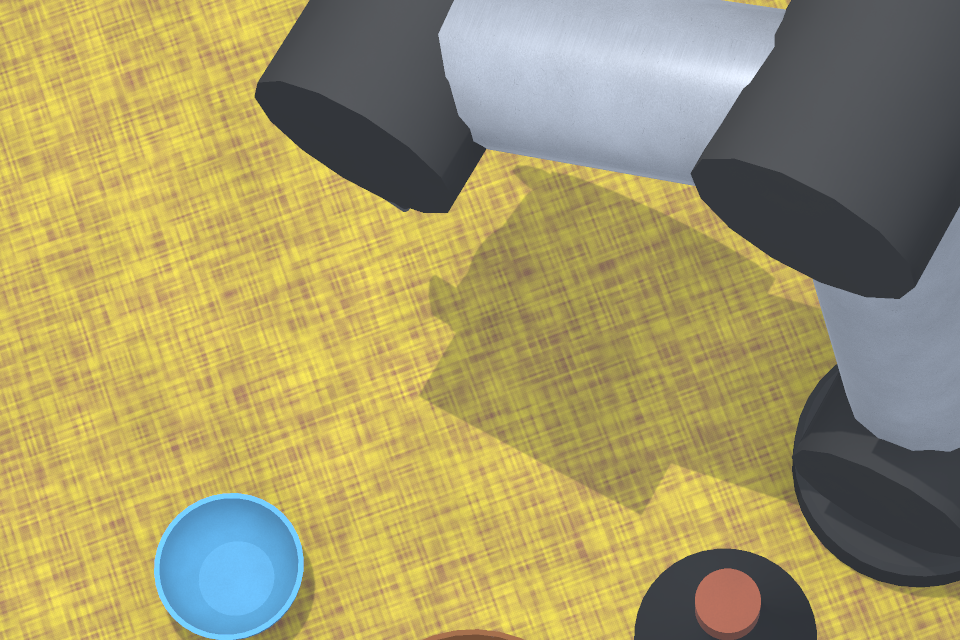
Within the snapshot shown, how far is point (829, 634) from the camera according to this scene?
1624 mm

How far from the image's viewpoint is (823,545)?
5.367 feet

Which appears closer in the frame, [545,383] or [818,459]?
[818,459]

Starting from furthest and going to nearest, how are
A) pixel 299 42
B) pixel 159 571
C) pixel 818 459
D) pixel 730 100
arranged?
pixel 159 571
pixel 818 459
pixel 299 42
pixel 730 100

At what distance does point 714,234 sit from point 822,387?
0.126 meters

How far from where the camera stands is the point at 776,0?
174.9 cm

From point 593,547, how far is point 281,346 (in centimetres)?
22.0

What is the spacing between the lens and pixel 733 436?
166.4 centimetres

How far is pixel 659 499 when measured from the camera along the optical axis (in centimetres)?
165.5

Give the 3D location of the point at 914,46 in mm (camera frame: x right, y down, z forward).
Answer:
(179, -112, 1189)

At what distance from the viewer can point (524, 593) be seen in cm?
164.3

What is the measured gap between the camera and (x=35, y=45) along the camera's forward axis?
1.772 m

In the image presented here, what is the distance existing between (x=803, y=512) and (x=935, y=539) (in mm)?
119

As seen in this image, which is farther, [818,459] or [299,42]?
[818,459]

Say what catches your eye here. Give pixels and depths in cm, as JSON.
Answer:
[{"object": "bowl", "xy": [229, 566], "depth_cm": 165.5}]

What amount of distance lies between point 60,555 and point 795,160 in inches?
25.49

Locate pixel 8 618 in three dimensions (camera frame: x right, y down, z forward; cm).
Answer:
(-27.0, 17.1, 165.8)

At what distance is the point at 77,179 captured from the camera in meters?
1.742
